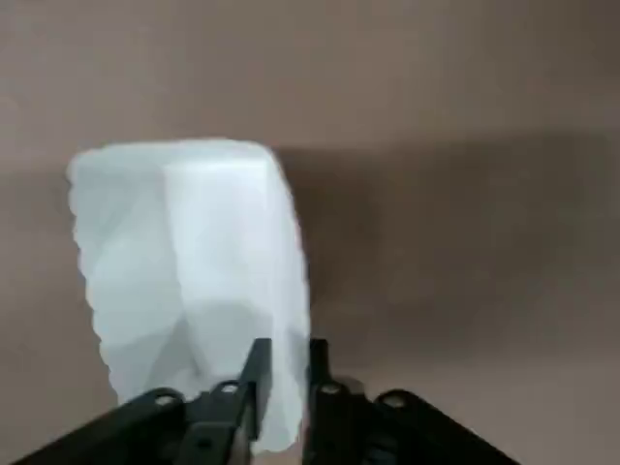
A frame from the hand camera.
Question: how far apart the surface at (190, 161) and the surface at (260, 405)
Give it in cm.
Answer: 9.7 centimetres

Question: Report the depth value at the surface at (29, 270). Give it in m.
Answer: 0.178 metres

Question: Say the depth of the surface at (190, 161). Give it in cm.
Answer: 15.3 centimetres

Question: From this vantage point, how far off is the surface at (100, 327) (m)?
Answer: 0.180 metres

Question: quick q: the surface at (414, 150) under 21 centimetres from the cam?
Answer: yes

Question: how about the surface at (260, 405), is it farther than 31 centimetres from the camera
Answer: no

